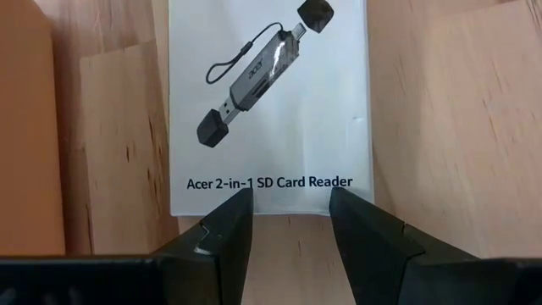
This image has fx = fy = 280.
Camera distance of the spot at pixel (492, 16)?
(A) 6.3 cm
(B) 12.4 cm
B
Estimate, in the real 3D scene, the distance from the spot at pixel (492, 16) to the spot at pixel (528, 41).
1.9 cm.
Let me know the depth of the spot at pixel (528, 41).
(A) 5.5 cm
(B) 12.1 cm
B
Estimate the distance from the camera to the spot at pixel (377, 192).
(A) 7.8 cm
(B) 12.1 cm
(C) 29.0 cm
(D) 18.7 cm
B
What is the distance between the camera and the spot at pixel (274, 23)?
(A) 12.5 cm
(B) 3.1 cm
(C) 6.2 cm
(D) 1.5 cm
A
